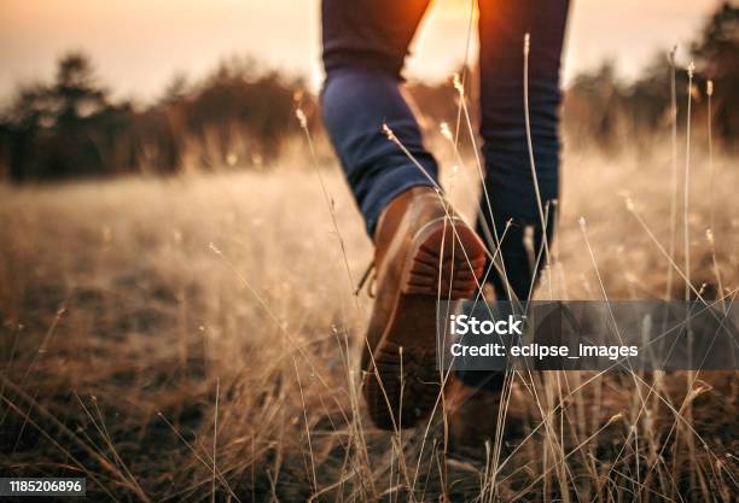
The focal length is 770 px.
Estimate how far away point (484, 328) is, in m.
0.952
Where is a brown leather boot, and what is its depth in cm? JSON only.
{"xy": [411, 303], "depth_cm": 91.1}
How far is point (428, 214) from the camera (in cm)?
91.1
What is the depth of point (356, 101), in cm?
101.7
